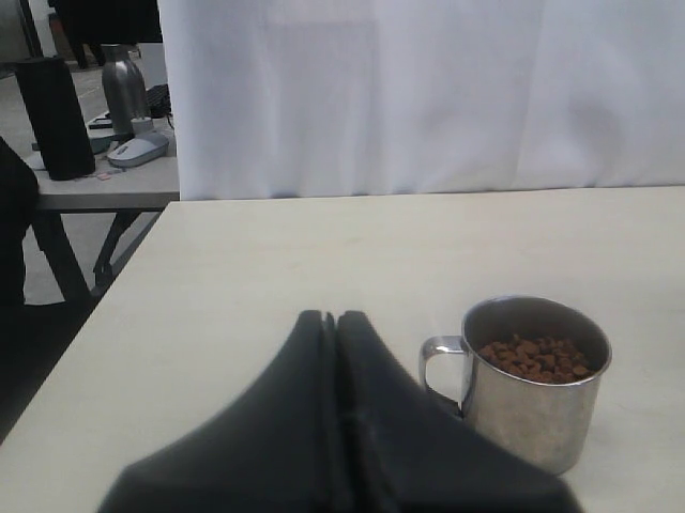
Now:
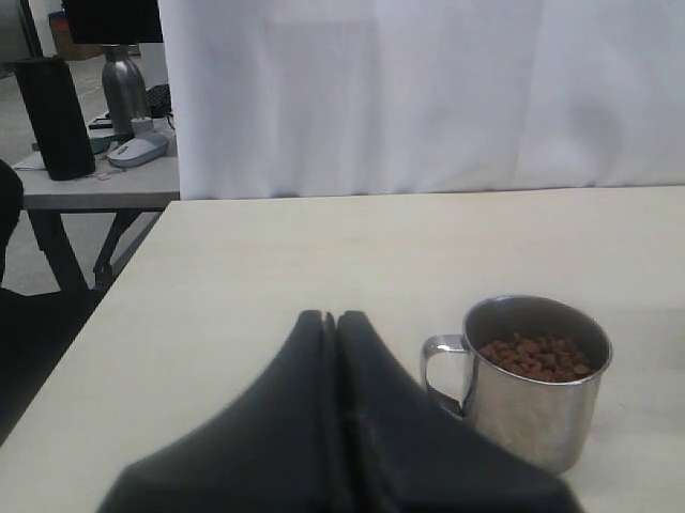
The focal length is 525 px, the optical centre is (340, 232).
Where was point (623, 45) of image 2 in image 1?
[623, 45]
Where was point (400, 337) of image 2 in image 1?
[400, 337]
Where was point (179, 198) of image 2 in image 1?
[178, 198]
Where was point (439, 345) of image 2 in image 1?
[438, 346]
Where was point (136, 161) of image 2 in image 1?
[136, 161]
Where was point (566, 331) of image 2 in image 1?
[566, 332]
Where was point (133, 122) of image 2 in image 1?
[133, 122]
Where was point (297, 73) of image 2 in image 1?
[296, 73]
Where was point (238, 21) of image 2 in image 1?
[237, 22]
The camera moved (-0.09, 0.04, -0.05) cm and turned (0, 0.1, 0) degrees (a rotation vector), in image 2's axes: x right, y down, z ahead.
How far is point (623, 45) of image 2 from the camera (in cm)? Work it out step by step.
Same point in image 1: (623, 45)
Lens distortion: small
Corrected for the turn = (623, 45) rotated by (0, -0.1, 0) degrees = (622, 45)
Parallax in x = 622 - 623 = -1 px, too small to triangulate
Depth by eye ≈ 59.7 cm
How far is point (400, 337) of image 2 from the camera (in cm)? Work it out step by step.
Same point in image 1: (400, 337)
Lens distortion: small
Corrected for the turn = (400, 337) rotated by (0, -0.1, 0) degrees = (399, 337)
Parallax in x = 399 - 400 = -1 px, too small to triangulate
Depth by eye ≈ 43.1 cm
